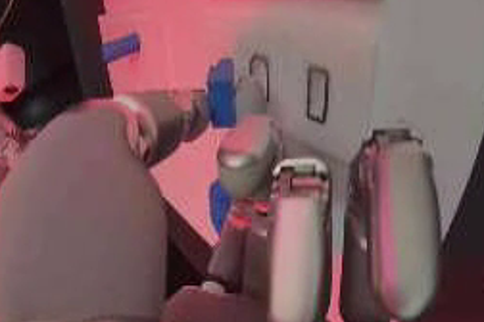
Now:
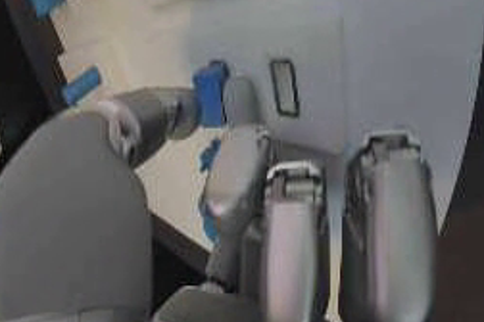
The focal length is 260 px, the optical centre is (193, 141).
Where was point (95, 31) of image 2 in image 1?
[144, 1]
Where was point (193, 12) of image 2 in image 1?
[246, 7]
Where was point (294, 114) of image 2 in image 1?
[321, 120]
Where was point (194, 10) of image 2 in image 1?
[249, 6]
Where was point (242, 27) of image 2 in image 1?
[290, 32]
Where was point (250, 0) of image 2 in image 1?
[301, 11]
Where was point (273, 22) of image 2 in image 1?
[318, 34]
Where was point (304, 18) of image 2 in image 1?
[345, 37]
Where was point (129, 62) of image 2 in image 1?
[173, 38]
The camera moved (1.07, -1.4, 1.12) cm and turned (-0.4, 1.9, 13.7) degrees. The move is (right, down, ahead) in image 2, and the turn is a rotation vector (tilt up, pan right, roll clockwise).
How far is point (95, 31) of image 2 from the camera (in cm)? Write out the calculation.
Match in image 1: (144, 1)
Lens distortion: too large to triangulate
Depth by eye ≈ 22.2 cm
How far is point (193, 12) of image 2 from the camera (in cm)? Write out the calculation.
Match in image 1: (246, 7)
Lens distortion: too large to triangulate
Depth by eye ≈ 13.1 cm
